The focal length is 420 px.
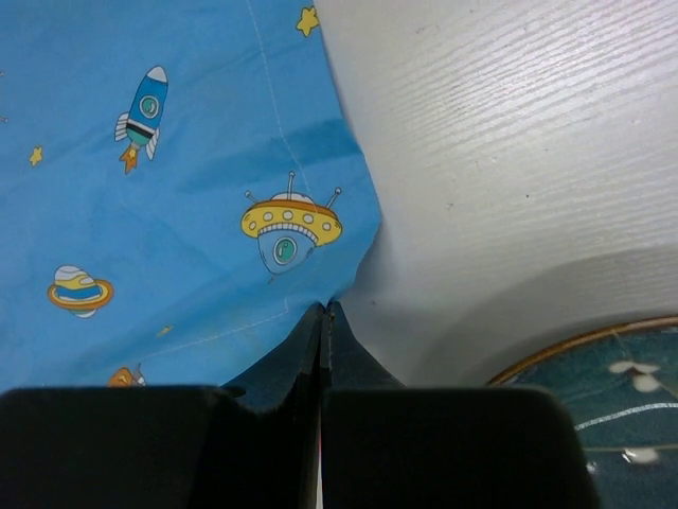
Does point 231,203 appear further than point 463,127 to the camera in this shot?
Yes

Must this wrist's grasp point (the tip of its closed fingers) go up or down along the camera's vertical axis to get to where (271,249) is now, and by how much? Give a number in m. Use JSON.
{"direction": "up", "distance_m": 0.023}

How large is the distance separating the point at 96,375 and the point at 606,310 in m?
0.292

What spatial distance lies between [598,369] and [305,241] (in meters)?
0.131

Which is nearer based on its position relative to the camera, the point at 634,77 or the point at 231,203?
the point at 634,77

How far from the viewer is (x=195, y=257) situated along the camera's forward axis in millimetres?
225

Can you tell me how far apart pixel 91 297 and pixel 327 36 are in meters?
0.212

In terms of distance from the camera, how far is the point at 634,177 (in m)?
0.149

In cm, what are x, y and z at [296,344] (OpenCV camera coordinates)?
(-1.1, 2.1, 10.2)

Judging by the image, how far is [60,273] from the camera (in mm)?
270

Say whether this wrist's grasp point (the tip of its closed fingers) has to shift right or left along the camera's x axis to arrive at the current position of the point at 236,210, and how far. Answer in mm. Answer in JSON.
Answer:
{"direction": "left", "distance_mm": 47}

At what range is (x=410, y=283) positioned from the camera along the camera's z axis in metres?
0.186

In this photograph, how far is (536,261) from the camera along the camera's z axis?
165 millimetres

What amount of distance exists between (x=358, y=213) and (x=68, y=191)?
189 mm

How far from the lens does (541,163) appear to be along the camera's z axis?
6.28 inches

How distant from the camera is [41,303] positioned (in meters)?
0.283

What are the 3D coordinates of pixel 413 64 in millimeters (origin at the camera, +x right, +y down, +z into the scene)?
(30, -80, 172)

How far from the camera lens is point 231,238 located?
21.4 centimetres

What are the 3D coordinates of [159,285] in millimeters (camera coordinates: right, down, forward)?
(-104, 16, 238)

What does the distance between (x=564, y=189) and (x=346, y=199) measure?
3.46 inches

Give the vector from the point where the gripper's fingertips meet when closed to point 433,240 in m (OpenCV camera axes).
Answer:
(0.045, -0.027, 0.030)

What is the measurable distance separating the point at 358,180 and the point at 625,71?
0.347 ft

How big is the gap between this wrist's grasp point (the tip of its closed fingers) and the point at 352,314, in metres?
0.052

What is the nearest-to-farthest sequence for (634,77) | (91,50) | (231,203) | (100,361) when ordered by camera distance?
(634,77) → (231,203) → (91,50) → (100,361)

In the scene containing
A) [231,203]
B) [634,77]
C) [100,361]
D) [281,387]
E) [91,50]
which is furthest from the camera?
[100,361]

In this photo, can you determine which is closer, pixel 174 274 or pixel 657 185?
pixel 657 185

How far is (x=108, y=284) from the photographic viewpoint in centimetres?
25.6
